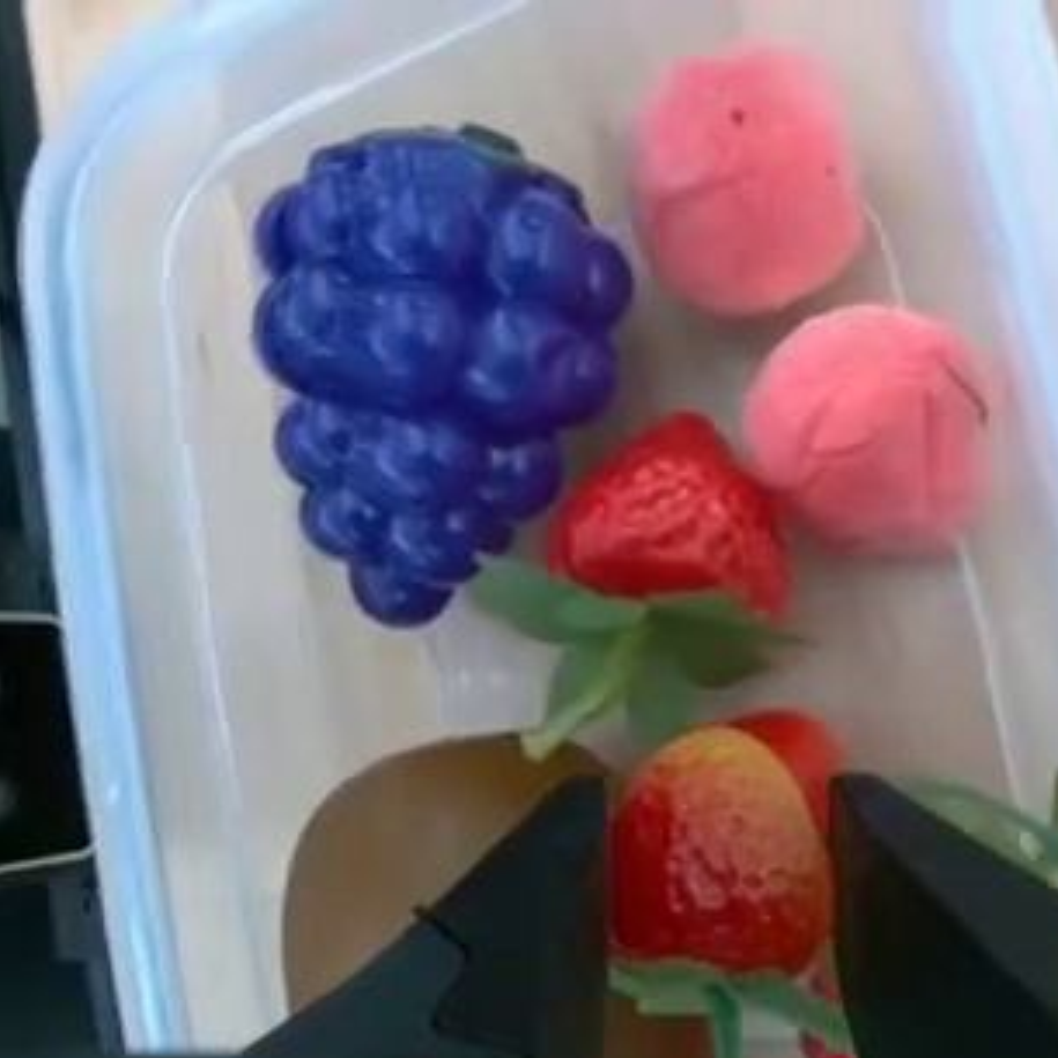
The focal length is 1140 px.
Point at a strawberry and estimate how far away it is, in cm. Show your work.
Pixel: (667, 522)
Endpoints: (558, 508), (699, 688)
Span in pixels = √((699 − 558)² + (688 − 508)²) = 229 px
Actual span ≈ 2.9 cm
Distance from the camera = focal length × actual span / span in pixels = 1140 × 2.9 / 229 = 14.4 cm
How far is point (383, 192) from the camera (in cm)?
12.9
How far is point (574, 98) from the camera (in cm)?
17.3
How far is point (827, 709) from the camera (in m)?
0.16
